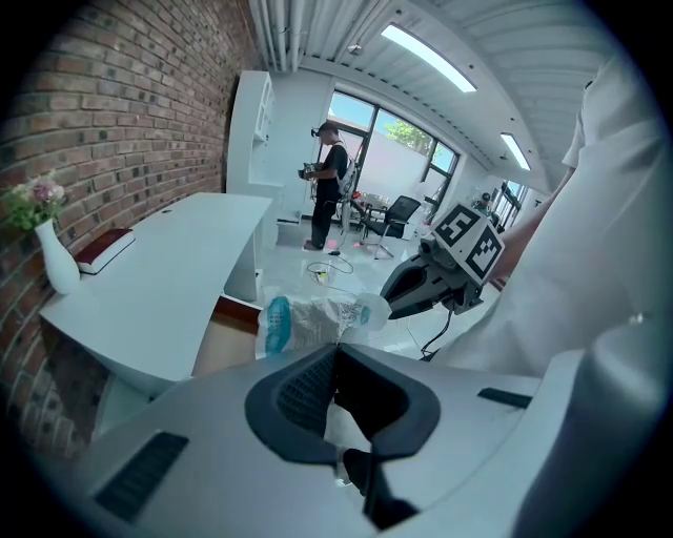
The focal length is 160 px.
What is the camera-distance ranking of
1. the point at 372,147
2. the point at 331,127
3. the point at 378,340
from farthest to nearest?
1. the point at 372,147
2. the point at 331,127
3. the point at 378,340

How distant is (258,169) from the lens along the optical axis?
2.00 m

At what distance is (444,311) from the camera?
1726 mm

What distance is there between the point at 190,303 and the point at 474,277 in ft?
1.68

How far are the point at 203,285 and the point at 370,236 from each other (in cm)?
310.3

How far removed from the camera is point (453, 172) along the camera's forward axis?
11.377ft

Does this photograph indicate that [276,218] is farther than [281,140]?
No

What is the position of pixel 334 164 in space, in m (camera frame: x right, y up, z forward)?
(-0.029, 1.146, 1.578)

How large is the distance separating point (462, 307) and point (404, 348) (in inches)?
48.69

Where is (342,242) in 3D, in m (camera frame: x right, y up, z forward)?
(0.080, 0.432, 2.648)

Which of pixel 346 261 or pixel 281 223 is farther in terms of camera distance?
pixel 346 261

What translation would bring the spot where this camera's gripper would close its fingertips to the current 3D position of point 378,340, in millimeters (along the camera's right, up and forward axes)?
(325, -550, 1109)

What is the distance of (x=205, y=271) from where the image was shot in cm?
37.3

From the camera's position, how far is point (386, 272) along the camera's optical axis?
2.17m

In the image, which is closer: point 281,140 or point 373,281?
point 373,281

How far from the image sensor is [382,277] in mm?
2030

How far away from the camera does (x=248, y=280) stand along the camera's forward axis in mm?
1108

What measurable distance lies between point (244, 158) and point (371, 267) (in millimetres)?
2055

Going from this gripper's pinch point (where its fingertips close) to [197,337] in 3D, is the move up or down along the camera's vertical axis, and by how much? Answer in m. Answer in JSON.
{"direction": "down", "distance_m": 0.081}

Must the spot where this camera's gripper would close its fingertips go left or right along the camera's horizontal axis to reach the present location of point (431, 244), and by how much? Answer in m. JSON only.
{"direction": "right", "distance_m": 0.126}

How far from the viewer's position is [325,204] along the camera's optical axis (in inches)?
74.86

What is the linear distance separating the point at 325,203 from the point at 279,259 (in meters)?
0.89

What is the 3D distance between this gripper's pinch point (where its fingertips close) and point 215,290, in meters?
0.38

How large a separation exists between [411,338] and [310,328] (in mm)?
1487

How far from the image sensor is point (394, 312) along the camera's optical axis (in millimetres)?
217

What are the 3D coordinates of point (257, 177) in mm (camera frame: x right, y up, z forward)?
(-1197, 1356, 2035)

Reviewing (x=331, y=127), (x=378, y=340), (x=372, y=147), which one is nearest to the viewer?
(x=378, y=340)
